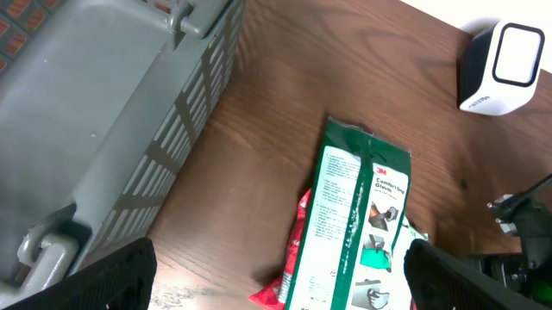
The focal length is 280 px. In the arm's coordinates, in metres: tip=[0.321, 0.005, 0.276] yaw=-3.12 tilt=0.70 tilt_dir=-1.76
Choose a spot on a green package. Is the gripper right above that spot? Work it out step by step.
Green package: pixel (341, 280)
Where the gripper would land: (238, 228)
Gap right in the image ≈ 0.122 m
Gap up in the image ≈ -0.059 m
Image right, in the arm's axes = (cos(yaw), sin(yaw)) = (cos(-3.12), sin(-3.12)) = (-1.000, -0.022)
Image up, in the arm's axes = (-sin(yaw), cos(yaw)) = (0.022, -1.000)
Move = gap right × image right + gap up × image up = 0.122 × (-1.000, -0.022) + (-0.059) × (0.022, -1.000) = (-0.123, 0.056) m
Target = tip + move = (0.321, 0.005) + (-0.123, 0.056) = (0.198, 0.061) m
Distance to move = √((-0.123)² + 0.056²) = 0.135 m
Lined up (within 0.02 m)? 0.135 ≥ 0.02, so no
